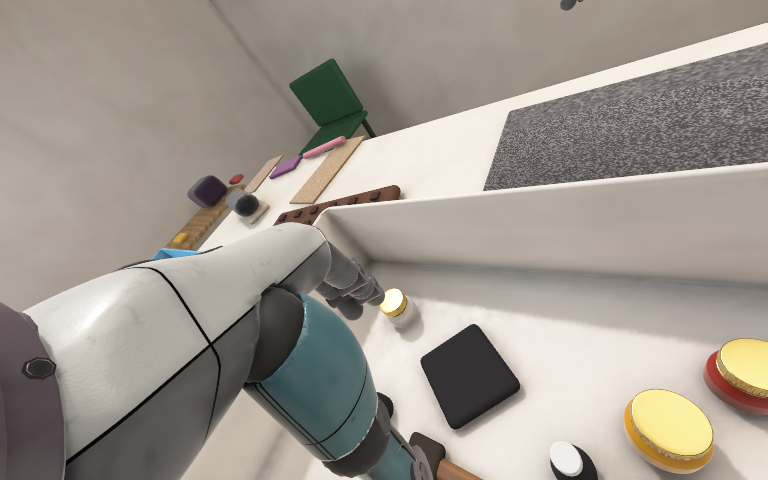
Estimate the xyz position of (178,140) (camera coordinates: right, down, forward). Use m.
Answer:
(-1.761, -0.853, 2.472)

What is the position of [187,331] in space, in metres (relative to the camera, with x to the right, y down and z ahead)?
(-0.045, 0.021, 0.067)

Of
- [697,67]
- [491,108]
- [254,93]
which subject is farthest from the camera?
[254,93]

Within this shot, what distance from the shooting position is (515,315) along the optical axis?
17.34 inches

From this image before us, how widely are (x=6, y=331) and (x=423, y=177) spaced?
0.820 metres

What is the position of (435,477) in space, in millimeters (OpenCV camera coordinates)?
(63, 290, 352)

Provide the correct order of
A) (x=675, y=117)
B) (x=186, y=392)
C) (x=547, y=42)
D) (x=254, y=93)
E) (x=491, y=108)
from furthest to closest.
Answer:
(x=254, y=93), (x=547, y=42), (x=491, y=108), (x=675, y=117), (x=186, y=392)

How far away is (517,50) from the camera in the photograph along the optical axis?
6.583ft

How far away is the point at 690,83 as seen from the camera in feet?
1.746

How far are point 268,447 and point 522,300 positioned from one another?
49.4cm

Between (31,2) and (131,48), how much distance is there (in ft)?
1.615

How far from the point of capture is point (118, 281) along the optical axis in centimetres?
6.6

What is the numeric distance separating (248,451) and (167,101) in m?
2.923

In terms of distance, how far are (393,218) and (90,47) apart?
2.943 meters

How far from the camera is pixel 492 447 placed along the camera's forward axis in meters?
0.355

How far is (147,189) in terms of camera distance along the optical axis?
231.2 cm

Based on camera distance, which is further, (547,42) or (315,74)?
(315,74)

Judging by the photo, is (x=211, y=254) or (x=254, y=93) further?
(x=254, y=93)

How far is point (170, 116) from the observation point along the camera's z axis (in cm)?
242.7

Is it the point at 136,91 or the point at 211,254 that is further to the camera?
the point at 136,91

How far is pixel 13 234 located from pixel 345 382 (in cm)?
287.1

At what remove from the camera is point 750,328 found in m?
0.307

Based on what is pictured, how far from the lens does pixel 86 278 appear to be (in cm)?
205.2
